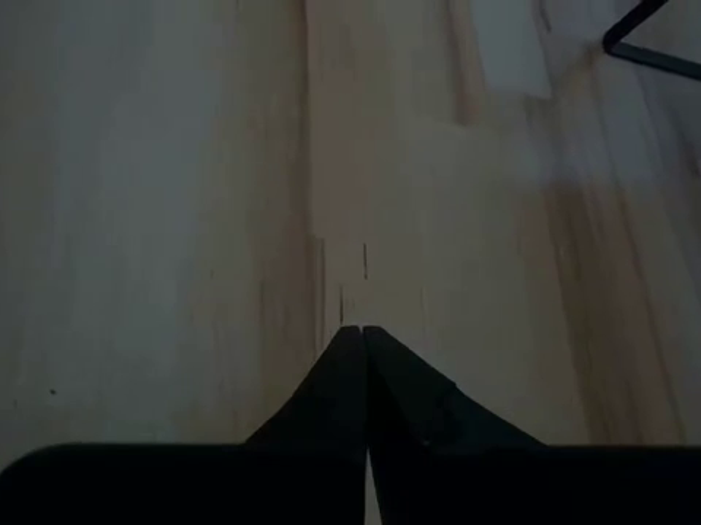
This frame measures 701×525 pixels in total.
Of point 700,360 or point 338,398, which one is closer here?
point 338,398

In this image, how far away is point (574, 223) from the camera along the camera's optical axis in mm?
225

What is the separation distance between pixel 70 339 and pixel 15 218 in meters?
0.04

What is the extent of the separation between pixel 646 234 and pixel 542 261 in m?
0.07

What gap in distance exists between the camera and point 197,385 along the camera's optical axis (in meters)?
0.14

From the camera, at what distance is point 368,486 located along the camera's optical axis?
149 millimetres

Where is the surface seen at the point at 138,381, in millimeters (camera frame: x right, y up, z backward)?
(-63, -35, -135)

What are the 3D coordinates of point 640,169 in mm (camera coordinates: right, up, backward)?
(151, 49, -258)

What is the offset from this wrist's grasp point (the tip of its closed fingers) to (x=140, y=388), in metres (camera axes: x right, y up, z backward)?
(-0.065, -0.018, -0.025)

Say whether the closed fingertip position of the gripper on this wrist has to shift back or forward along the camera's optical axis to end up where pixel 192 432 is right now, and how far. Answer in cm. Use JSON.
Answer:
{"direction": "forward", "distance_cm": 2.7}

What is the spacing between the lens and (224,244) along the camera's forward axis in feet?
0.52

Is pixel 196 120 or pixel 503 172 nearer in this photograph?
pixel 196 120

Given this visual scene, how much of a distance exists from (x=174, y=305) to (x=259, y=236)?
38 mm

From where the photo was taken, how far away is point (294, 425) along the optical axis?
0.06m

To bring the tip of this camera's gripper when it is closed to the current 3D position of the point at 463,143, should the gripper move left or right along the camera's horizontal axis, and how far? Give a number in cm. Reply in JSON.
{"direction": "right", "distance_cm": 4.7}

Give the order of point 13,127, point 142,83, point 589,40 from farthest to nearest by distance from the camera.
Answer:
point 589,40, point 142,83, point 13,127

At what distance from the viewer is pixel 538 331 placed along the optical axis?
196mm

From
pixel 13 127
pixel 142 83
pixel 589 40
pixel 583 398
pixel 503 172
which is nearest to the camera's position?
pixel 13 127

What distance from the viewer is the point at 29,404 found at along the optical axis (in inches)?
4.85

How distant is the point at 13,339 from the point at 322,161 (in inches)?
4.70

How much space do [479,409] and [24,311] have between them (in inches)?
5.05

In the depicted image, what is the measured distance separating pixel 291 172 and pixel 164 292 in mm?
65

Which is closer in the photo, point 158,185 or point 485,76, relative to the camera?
point 158,185

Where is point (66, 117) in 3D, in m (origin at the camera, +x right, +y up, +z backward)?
(-0.096, 0.049, -0.155)

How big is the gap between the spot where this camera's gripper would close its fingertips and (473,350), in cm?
8.5

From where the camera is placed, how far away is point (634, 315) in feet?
0.72

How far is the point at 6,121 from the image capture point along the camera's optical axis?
14.7cm
